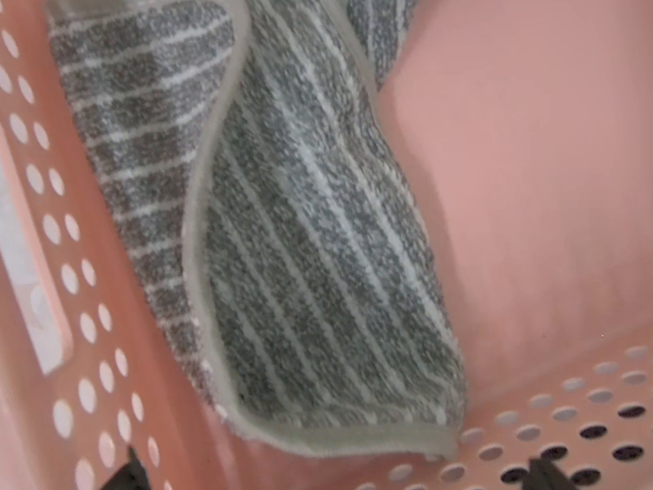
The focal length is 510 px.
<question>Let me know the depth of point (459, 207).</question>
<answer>It's about 20.8 centimeters away.</answer>
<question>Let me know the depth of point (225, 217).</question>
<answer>It's about 17.5 centimeters away.</answer>
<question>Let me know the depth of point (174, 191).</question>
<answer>It's about 16.9 centimeters away.</answer>
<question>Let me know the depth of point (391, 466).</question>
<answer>It's about 19.3 centimeters away.</answer>
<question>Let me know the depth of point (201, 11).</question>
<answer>It's about 15.5 centimeters away.</answer>
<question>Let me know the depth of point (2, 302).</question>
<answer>It's about 11.7 centimeters away.</answer>
